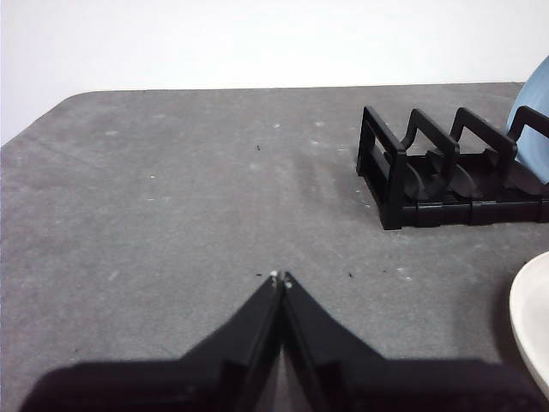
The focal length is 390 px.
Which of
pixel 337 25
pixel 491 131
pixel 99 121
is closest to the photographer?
pixel 491 131

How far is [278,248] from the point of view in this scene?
0.340 metres

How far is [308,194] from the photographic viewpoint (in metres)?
0.419

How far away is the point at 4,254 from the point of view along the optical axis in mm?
333

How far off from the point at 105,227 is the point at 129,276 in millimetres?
79

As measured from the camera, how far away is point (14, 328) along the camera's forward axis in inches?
10.52

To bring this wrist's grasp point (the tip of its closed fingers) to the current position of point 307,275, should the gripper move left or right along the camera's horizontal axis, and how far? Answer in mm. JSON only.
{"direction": "right", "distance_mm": 21}

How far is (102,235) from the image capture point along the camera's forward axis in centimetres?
35.5

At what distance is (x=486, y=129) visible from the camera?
14.84 inches

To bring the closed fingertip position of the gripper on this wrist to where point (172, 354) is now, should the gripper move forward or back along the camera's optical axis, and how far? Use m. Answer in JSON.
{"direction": "forward", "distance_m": 0.117}

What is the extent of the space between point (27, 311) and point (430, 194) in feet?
1.134

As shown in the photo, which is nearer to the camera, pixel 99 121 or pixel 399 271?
pixel 399 271

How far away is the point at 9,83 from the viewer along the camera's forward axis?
0.725 meters

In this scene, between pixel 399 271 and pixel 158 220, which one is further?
pixel 158 220

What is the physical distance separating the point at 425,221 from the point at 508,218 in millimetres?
80

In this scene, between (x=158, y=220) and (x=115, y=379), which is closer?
(x=115, y=379)

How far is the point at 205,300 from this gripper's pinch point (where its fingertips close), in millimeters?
171

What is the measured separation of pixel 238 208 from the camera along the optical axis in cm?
39.5

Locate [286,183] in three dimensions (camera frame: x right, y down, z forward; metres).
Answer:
(0.007, -0.026, 0.439)

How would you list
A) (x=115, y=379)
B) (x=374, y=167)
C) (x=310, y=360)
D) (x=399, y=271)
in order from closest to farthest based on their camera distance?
1. (x=115, y=379)
2. (x=310, y=360)
3. (x=399, y=271)
4. (x=374, y=167)

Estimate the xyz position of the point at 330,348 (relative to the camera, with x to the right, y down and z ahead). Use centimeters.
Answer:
(1.0, 3.0, 8.2)

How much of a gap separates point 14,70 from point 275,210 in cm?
63.4

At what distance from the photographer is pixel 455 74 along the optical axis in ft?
2.538

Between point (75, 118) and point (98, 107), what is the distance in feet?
0.170

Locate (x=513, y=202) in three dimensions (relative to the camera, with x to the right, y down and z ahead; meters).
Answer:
(0.217, -0.004, 0.366)

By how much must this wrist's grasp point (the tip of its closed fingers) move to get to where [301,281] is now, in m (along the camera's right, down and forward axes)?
(0.016, 0.032, 0.173)

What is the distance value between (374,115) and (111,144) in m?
0.347
